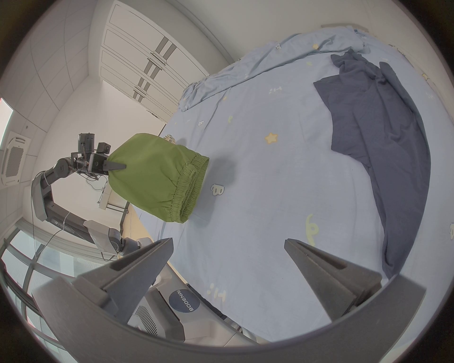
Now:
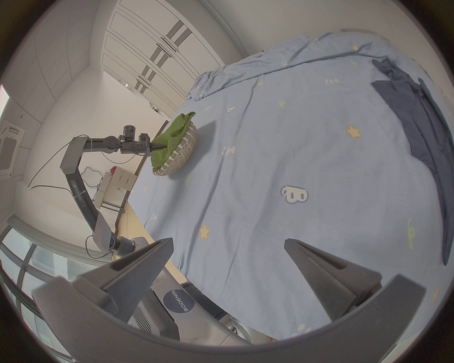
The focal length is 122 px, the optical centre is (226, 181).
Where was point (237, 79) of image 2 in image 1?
[211, 93]
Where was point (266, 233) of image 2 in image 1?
[199, 216]
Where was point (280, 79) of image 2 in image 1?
[238, 92]
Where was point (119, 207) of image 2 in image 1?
[123, 208]
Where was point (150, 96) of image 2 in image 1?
[147, 104]
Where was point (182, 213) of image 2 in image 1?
hidden
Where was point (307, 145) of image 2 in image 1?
[233, 153]
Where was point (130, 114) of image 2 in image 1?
[130, 121]
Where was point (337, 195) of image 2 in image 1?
[241, 190]
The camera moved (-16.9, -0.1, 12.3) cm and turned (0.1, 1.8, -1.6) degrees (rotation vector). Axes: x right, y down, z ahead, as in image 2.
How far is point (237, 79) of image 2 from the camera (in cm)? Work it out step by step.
Same point in image 1: (211, 93)
Lens distortion: too large to triangulate
Estimated depth ≈ 59.6 cm
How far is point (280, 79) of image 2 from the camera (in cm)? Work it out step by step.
Same point in image 1: (238, 92)
Lens distortion: too large to triangulate
Estimated depth ≈ 39.4 cm
